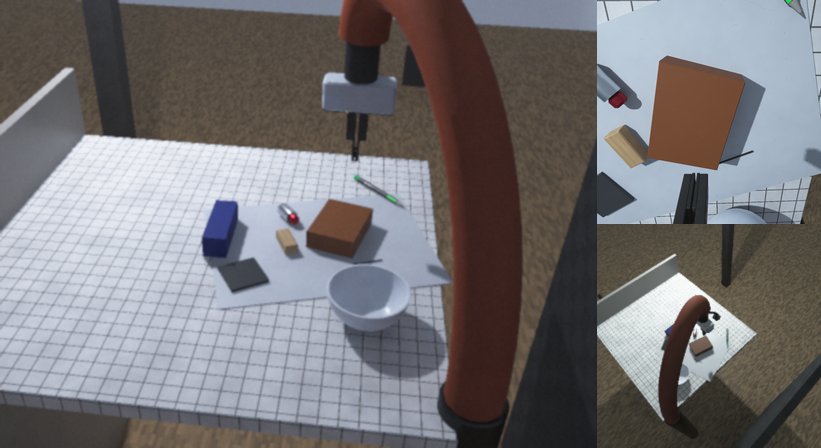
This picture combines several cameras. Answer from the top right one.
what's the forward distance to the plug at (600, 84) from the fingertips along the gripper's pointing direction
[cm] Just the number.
12.0
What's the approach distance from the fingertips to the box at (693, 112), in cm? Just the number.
10.9
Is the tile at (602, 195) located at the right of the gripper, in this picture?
no
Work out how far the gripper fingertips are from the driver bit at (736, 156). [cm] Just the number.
17.5
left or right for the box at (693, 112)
left
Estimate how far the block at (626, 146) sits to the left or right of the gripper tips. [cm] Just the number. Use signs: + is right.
-10.2
